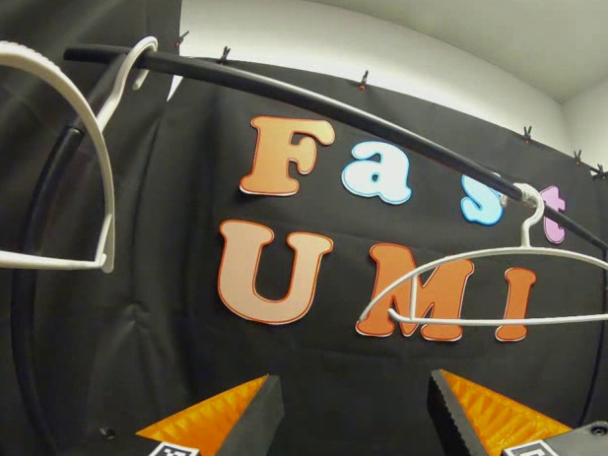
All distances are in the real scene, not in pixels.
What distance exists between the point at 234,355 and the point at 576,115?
2847 mm

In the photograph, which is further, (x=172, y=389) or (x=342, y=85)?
(x=342, y=85)

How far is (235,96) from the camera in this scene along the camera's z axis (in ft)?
3.357

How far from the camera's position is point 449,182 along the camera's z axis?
3.052ft

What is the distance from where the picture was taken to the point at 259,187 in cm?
93.9

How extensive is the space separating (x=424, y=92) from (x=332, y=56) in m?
0.553

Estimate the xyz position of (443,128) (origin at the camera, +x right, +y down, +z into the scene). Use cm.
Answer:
(49.6, -41.9, 101.3)

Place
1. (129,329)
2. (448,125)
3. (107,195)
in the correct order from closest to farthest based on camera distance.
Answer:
(107,195)
(129,329)
(448,125)

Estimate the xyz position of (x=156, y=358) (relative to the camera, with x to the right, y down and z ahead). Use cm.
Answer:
(-45.0, 42.0, 78.3)

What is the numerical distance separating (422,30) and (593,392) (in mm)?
2586

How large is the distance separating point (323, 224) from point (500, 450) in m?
0.836

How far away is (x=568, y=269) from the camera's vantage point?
0.813m

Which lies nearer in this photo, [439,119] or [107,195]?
[107,195]

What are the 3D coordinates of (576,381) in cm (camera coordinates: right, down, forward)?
(96.0, 64.6, 68.3)

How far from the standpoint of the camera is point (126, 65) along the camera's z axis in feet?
0.555

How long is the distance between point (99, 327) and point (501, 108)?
7.637 ft

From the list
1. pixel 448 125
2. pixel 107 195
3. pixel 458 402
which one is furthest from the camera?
pixel 448 125

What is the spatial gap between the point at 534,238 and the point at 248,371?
1.000 meters

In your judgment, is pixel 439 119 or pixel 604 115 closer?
pixel 439 119

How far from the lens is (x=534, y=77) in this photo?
5.951 feet

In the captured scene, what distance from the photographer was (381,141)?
982mm

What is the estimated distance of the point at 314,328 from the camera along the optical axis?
31.44 inches

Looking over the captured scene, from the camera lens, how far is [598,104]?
141.8 centimetres
